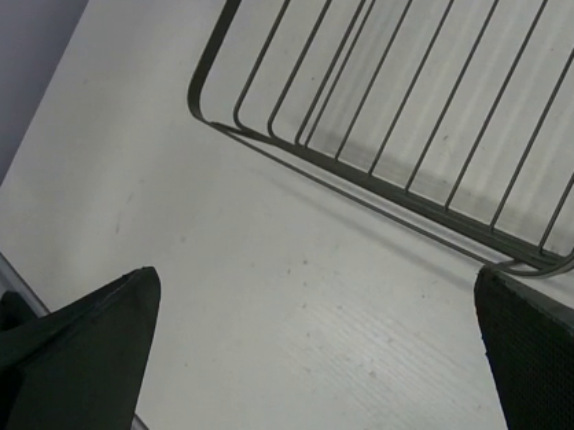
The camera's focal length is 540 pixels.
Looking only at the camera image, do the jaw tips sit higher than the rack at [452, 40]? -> no
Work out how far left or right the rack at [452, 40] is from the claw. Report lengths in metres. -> 0.09 metres to the right
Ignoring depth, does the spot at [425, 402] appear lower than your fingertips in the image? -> yes
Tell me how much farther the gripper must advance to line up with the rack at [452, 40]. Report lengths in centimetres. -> 24 centimetres
